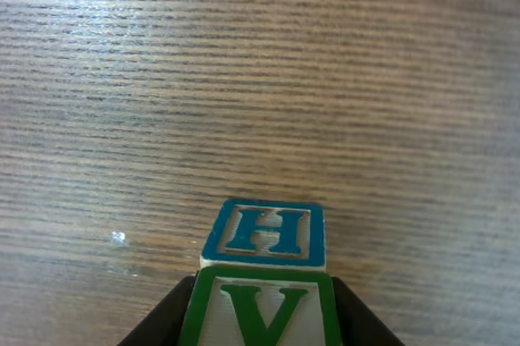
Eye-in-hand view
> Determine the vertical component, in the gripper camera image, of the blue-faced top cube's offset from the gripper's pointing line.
Shift 0.6 inches up to line up.
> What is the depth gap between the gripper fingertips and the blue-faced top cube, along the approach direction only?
0.2 inches forward.
